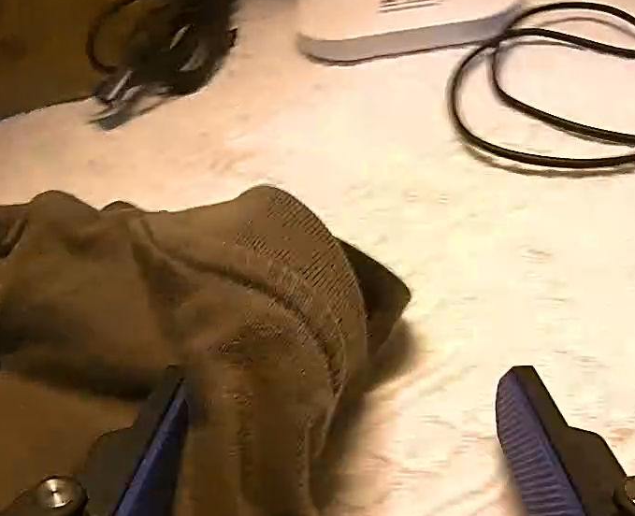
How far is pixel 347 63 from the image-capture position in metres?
0.231

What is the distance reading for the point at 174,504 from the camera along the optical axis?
0.099 meters

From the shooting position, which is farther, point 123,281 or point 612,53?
point 612,53

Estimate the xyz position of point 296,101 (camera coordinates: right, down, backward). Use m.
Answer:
(-0.009, -0.062, -0.224)

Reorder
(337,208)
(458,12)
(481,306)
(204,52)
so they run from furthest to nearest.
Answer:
(204,52)
(458,12)
(337,208)
(481,306)

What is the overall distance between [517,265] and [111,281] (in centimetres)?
10.7

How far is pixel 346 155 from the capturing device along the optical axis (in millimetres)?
196

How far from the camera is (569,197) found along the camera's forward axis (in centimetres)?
15.7

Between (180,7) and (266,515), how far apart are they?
0.237 m

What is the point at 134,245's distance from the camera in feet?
0.449

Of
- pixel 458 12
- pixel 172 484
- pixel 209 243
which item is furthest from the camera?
pixel 458 12

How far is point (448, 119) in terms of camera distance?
0.193m

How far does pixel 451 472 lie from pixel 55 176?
0.210m

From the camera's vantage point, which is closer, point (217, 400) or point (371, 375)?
point (217, 400)

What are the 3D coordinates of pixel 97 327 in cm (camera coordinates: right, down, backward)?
(-5.5, 1.8, -13.5)

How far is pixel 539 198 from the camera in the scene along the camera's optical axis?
6.34 inches

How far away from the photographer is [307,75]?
23.3 centimetres

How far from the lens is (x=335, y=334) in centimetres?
12.0

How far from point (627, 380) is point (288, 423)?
8.0cm

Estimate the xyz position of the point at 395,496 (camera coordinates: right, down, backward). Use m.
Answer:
(0.017, 0.055, -0.123)

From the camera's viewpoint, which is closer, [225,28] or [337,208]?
[337,208]

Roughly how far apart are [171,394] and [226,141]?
0.134 metres

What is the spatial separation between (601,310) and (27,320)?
15.4 cm
